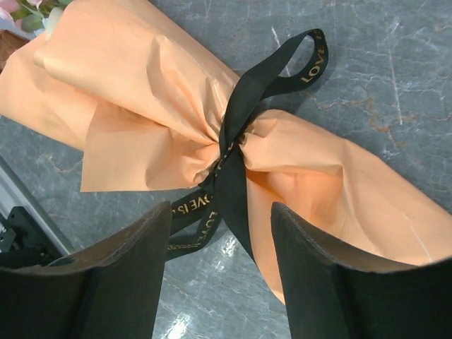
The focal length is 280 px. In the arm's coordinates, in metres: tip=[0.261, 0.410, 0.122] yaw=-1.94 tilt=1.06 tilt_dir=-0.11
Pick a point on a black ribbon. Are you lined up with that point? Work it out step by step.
Black ribbon: pixel (220, 199)
Spot straight below the gripper: (252, 208)
Offset right in the image ≈ -0.024 m
Offset up in the image ≈ 0.006 m
Image right, in the arm's axes = (cos(yaw), sin(yaw)) = (cos(-1.94), sin(-1.94)) = (-0.361, -0.933)
Image up, in the arm's axes = (-sin(yaw), cos(yaw)) = (0.933, -0.361)
Move = offset right × image right + offset up × image up = -0.024 × (-0.361, -0.933) + 0.006 × (0.933, -0.361) = (0.014, 0.020) m
New position = tip + move = (0.261, 0.410) + (0.014, 0.020) = (0.275, 0.430) m
Length of the move = √(0.014² + 0.020²) = 0.024 m
Lined up (within 0.02 m)? 0.024 ≥ 0.02, so no
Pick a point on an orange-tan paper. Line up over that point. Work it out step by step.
Orange-tan paper: pixel (120, 86)
Spot straight below the gripper: (252, 208)
Offset right in the image ≈ -0.097 m
Offset up in the image ≈ 0.096 m
Image right, in the arm's axes = (cos(yaw), sin(yaw)) = (cos(-1.94), sin(-1.94)) = (-0.361, -0.933)
Image up, in the arm's axes = (-sin(yaw), cos(yaw)) = (0.933, -0.361)
Move = offset right × image right + offset up × image up = -0.097 × (-0.361, -0.933) + 0.096 × (0.933, -0.361) = (0.125, 0.056) m
New position = tip + move = (0.261, 0.410) + (0.125, 0.056) = (0.386, 0.466) m
Length of the move = √(0.125² + 0.056²) = 0.137 m
Lined up before moving (within 0.02 m)? 0.137 ≥ 0.02, so no
